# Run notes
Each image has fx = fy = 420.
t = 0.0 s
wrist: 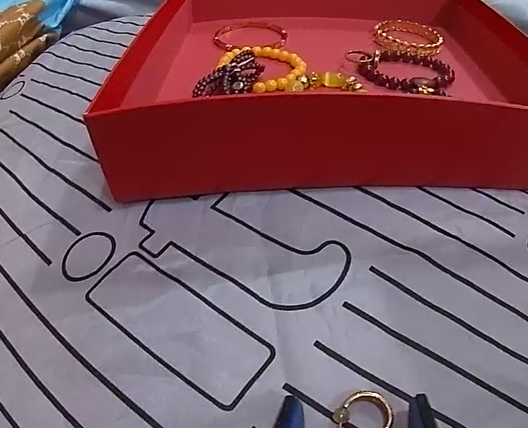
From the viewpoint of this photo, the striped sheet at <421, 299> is one hundred forty-three millimetres away.
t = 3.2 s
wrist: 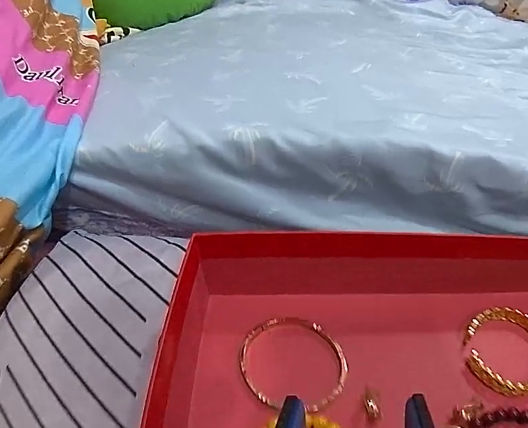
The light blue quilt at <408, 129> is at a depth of three hundred fifty-one millimetres.
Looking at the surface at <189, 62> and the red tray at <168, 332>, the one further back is the surface at <189, 62>.
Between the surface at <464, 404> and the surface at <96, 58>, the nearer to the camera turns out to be the surface at <464, 404>.
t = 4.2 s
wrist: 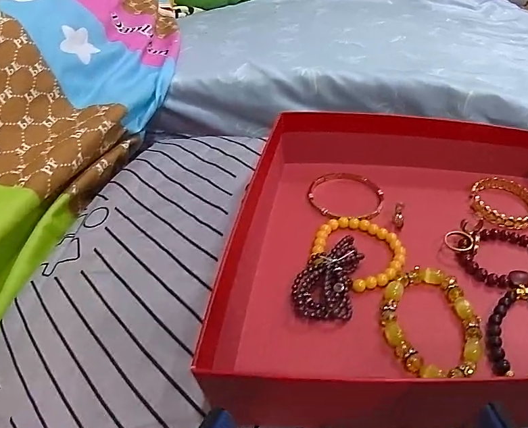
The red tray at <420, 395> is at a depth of one hundred thirty-seven millimetres.
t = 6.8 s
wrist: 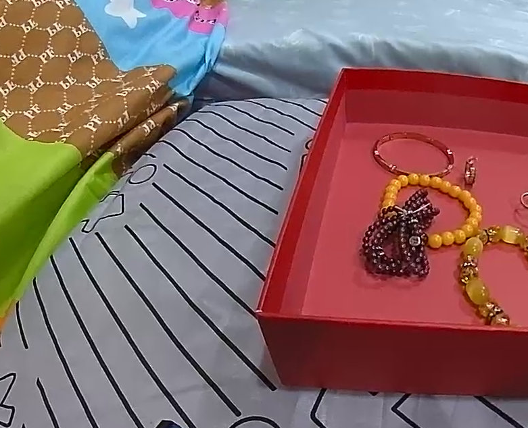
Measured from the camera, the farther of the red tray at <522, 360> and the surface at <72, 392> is the surface at <72, 392>.
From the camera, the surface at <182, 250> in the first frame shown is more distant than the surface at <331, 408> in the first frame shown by forty-eight millimetres.
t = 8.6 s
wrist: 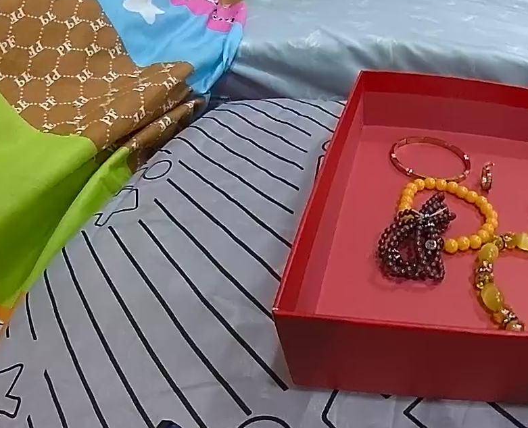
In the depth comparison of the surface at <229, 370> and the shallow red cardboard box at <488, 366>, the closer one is the shallow red cardboard box at <488, 366>.
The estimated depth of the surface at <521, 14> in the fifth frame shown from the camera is five hundred eighty-six millimetres.
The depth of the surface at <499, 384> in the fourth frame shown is one hundred twenty-six millimetres.
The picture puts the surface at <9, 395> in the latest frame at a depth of one hundred seventy-six millimetres.
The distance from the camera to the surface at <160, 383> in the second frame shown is one hundred sixty-three millimetres.
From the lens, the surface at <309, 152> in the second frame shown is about three hundred forty-one millimetres away.
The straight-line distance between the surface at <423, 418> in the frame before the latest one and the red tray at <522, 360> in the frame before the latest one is forty-six millimetres.
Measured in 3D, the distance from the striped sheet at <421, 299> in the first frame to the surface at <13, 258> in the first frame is one hundred eighty millimetres.
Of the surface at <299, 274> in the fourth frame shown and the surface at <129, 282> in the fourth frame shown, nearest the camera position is the surface at <299, 274> in the fourth frame shown.
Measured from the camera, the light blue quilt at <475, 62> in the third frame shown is five hundred two millimetres away.
